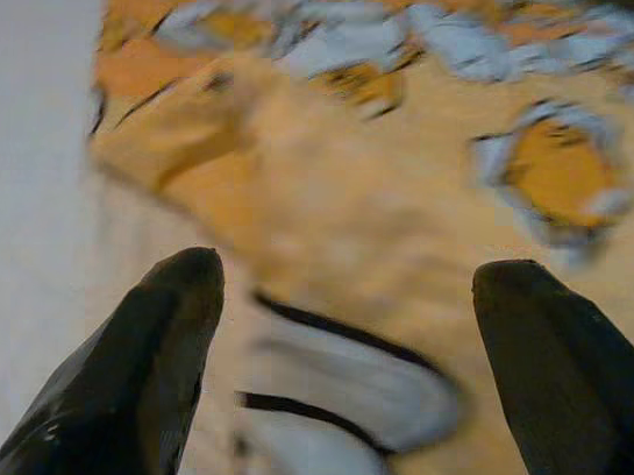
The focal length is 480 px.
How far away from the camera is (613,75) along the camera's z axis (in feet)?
1.724

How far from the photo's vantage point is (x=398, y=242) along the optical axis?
0.197 meters

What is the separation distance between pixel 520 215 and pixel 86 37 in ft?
1.599

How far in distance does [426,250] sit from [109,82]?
375 millimetres

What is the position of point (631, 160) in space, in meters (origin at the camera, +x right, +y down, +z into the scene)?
(0.261, -0.064, 0.396)

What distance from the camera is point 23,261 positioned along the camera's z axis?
0.282m

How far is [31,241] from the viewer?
0.294 metres

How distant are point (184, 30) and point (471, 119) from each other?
33.7 centimetres

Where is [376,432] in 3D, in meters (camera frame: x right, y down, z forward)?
(0.024, 0.080, 0.198)

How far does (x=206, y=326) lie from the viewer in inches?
3.83

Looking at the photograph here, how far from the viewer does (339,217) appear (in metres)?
0.196

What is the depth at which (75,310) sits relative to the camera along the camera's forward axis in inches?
10.26

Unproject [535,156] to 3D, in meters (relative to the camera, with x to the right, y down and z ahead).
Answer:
(0.173, -0.064, 0.377)

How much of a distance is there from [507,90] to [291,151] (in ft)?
1.148

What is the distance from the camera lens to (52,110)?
1.334 ft

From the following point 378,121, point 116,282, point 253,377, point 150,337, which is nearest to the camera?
point 150,337

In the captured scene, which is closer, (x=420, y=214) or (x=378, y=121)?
(x=420, y=214)

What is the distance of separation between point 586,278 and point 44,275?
1.068ft

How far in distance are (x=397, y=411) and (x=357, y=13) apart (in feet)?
1.856

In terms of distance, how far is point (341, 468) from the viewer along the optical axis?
0.651ft

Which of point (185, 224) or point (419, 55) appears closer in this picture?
point (185, 224)

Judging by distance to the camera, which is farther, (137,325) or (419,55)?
(419,55)

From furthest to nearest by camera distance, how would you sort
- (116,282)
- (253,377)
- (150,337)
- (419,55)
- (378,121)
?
(419,55) → (378,121) → (116,282) → (253,377) → (150,337)
